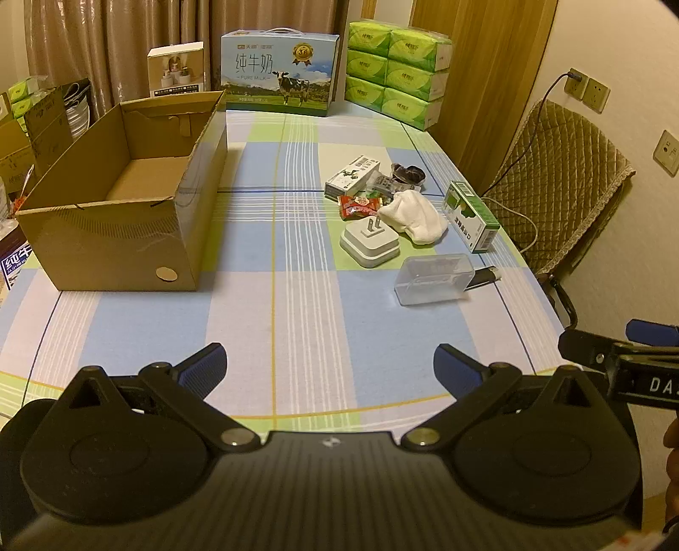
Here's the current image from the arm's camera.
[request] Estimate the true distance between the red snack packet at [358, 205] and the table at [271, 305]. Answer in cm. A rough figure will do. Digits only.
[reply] 21
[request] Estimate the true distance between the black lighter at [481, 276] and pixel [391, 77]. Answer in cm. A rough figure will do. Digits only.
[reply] 58
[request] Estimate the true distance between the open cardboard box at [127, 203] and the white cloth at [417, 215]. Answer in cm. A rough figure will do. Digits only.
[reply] 36
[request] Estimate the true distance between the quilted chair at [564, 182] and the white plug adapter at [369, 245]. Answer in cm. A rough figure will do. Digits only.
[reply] 74
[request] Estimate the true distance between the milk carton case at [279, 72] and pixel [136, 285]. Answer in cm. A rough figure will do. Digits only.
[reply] 59
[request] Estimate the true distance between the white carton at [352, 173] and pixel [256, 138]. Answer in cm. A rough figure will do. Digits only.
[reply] 25
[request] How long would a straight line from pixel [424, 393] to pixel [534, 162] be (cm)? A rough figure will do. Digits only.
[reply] 89
